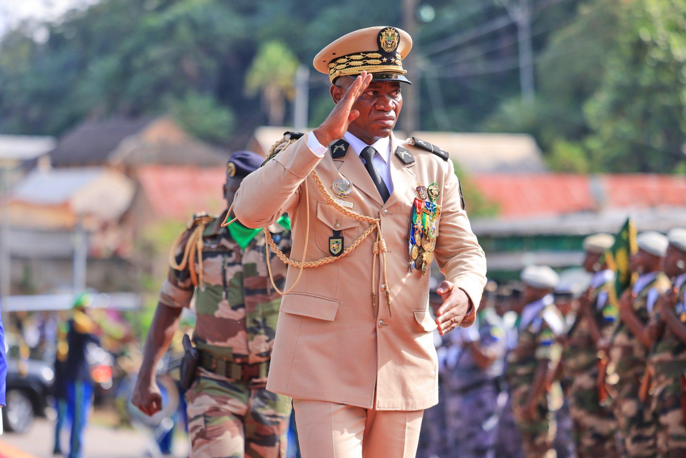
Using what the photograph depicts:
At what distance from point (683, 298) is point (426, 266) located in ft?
17.9

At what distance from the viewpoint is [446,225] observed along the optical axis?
773cm

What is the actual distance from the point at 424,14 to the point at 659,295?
83.5ft

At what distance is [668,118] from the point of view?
52907mm

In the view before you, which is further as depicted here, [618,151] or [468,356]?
[618,151]

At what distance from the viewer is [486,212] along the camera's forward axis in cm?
5888

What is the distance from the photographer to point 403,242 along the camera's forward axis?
748 cm

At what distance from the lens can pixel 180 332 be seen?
2534 cm

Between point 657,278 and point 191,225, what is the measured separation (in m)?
4.28

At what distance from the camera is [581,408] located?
16.2 meters

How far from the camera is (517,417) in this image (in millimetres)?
16875

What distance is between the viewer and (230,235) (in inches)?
436

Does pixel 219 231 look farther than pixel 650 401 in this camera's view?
No

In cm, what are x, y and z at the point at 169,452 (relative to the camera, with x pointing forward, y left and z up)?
(2695, 233, -300)

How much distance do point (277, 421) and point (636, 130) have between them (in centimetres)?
5096

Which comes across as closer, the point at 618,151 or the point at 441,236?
the point at 441,236

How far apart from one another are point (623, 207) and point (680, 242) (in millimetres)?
40481

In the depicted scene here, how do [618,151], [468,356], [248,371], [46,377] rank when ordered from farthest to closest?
[618,151] > [46,377] > [468,356] > [248,371]

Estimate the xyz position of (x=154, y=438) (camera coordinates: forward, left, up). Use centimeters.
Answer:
(2712, 256, -283)

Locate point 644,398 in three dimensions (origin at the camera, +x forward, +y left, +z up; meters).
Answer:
(14.13, -2.13, -1.19)

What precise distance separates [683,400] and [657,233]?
267 centimetres

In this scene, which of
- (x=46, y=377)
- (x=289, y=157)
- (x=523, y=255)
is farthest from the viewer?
(x=523, y=255)

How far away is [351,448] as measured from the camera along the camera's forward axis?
7.16 metres
